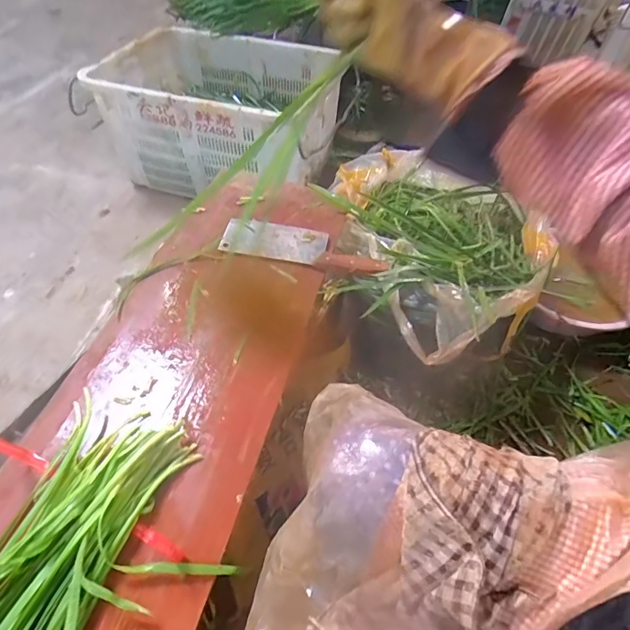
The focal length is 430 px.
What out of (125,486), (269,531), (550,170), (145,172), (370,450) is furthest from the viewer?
(145,172)

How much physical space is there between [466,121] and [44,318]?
106.4 cm

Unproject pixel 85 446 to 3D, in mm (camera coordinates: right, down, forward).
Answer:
(-264, 150, 491)

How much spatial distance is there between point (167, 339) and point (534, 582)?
19.56 inches

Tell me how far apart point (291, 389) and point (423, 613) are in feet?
1.23

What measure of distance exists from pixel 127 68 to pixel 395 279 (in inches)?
48.46

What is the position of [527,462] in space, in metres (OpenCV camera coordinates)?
(0.199, 0.138, 0.402)

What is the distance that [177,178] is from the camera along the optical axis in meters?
1.35

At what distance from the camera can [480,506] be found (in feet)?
1.19

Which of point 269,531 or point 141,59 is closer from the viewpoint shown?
point 269,531

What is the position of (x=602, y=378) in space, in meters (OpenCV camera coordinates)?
(0.666, 0.148, 0.994)

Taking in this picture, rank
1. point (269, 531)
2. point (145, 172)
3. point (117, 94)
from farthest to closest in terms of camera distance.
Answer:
point (145, 172) > point (117, 94) > point (269, 531)

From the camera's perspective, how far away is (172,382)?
0.55 m

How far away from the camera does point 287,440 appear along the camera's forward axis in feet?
2.25

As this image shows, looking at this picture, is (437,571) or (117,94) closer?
(437,571)

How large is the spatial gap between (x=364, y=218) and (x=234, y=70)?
3.190ft

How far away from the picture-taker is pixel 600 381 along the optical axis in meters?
0.99

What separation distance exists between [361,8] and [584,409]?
0.92 m

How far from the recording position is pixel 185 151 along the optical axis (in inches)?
48.72

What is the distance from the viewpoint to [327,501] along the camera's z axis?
38.8 cm

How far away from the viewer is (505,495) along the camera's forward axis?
368mm

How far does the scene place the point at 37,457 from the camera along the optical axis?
0.49 metres

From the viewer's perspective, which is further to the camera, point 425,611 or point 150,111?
point 150,111
